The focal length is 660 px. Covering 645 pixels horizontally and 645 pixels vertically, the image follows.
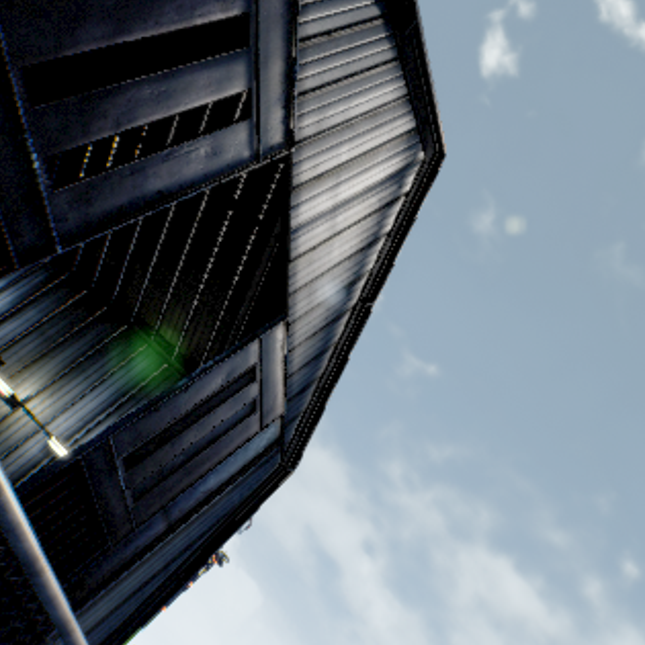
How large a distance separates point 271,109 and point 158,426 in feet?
28.3

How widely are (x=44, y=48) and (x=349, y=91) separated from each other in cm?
741

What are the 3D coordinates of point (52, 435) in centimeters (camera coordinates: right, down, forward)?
(-989, 403, 2751)

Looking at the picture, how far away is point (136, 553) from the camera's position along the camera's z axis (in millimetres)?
21184

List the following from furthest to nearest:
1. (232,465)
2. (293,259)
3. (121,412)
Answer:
(121,412) > (232,465) > (293,259)

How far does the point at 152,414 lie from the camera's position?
17.3 m

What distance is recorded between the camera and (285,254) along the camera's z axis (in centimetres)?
1764

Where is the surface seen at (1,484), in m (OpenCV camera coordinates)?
(-0.86, 0.43, 2.05)

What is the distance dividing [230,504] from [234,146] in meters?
14.3

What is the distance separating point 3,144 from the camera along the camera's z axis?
34.5 ft

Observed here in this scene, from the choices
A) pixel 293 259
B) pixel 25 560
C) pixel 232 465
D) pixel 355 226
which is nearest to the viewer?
pixel 25 560

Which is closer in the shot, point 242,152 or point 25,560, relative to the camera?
point 25,560

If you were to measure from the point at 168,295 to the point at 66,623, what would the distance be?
2642 centimetres

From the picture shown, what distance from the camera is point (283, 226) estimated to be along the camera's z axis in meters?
17.0

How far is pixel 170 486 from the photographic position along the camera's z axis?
65.8 feet

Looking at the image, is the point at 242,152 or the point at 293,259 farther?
the point at 293,259

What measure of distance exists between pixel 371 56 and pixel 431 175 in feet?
19.3

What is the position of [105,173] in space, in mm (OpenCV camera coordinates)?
(-3687, -2671, 12021)

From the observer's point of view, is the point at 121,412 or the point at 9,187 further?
the point at 121,412

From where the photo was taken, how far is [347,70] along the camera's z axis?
1505 cm

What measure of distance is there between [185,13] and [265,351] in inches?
405

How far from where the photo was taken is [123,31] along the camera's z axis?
10628 mm

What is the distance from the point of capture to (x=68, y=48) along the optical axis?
10222mm
